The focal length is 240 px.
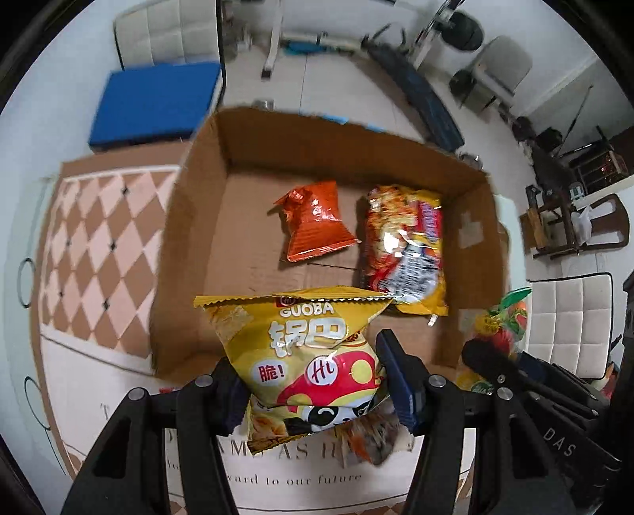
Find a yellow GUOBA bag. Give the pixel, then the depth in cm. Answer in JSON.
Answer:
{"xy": [313, 365], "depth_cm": 8.5}

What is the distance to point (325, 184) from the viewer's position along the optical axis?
273mm

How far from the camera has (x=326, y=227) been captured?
254mm

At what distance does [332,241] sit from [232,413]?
8.32 inches

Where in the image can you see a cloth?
(95, 253)

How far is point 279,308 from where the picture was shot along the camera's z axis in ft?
0.305

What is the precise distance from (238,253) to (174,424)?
0.225 meters

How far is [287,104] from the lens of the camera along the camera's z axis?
1.143 metres

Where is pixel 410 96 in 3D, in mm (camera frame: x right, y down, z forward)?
(559, -1053, 1131)

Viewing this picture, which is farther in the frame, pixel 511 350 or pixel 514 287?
pixel 514 287

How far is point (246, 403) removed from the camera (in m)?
0.084

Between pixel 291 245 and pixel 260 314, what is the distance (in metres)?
0.168

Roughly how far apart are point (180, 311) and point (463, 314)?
32.6 cm

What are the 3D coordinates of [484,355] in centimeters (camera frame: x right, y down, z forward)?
(10.0, 5.2, 11.5)

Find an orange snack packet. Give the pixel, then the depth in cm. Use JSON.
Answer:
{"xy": [315, 222], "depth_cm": 25.1}

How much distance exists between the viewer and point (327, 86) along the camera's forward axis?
122.2cm

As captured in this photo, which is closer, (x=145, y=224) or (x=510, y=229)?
(x=145, y=224)

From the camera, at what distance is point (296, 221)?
0.836ft

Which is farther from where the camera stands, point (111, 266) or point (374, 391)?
point (111, 266)

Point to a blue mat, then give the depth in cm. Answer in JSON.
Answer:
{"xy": [155, 104], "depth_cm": 48.1}

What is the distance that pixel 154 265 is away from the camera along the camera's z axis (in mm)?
256

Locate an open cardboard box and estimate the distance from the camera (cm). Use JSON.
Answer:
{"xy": [190, 222], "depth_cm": 20.0}
